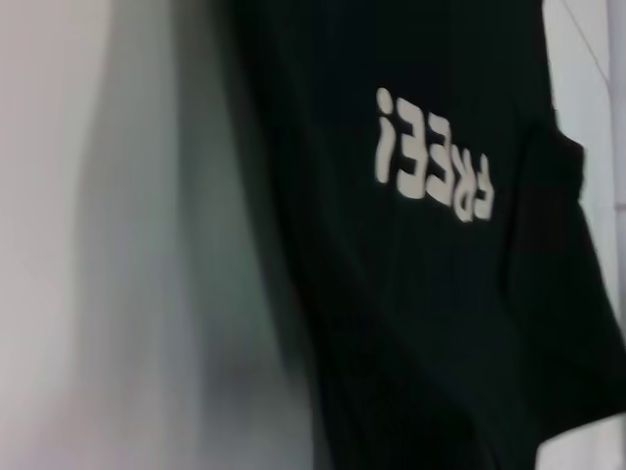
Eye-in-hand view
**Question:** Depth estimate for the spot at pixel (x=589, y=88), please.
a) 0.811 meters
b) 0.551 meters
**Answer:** a

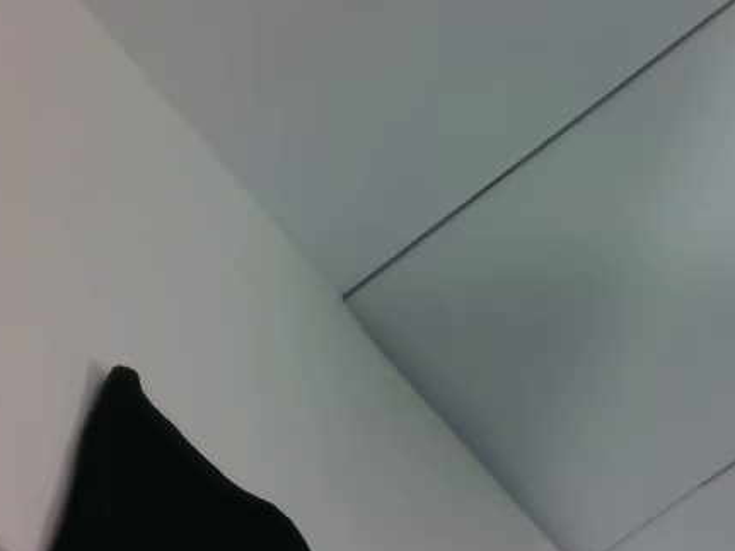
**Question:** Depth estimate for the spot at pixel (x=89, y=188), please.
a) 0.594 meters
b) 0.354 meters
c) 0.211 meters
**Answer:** a

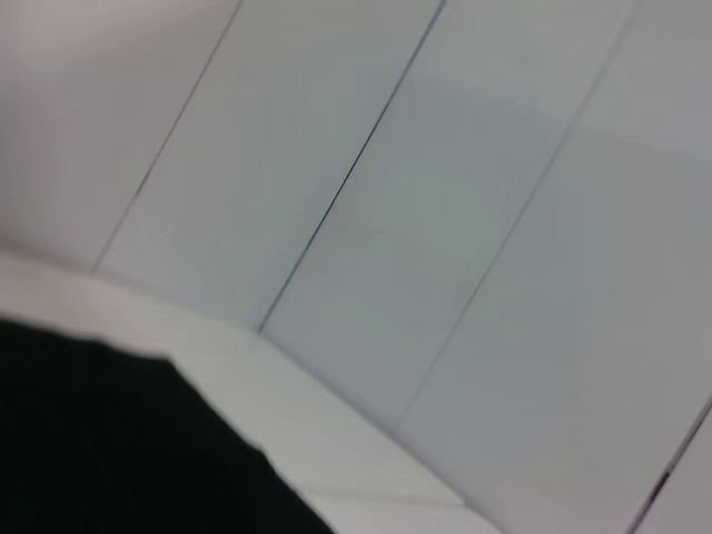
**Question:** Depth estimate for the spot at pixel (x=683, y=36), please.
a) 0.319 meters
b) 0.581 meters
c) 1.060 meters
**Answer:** c

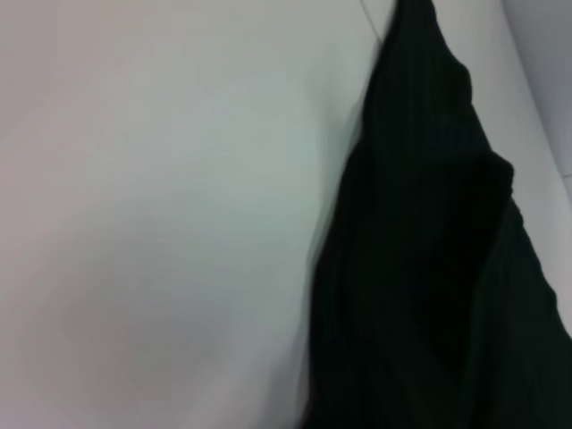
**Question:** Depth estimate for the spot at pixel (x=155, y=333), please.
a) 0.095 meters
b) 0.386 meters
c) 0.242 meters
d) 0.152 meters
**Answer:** d

